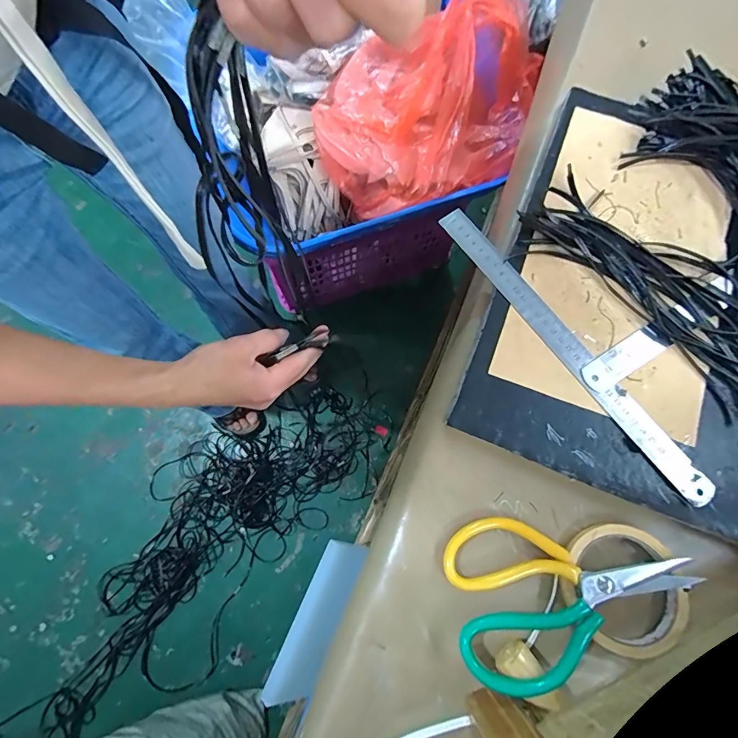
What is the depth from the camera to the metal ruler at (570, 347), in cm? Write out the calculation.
Edge pixels: (453, 211), (715, 494)
Real size across the line of sight ~ 34.2 cm
Apparent size = sqrt((715 - 453)**2 + (494 - 211)**2) = 386 px
Focal length ~ 400 px
Depth = focal length * real size / apparent size = 400 * 34.2 / 386 = 35.4 cm
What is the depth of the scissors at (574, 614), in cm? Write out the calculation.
Edge pixels: (447, 578), (704, 578)
Real size across the line of sight ~ 20.1 cm
Apparent size = 704 - 447 = 257 px
Depth = focal length * real size / apparent size = 400 * 20.1 / 257 = 31.3 cm
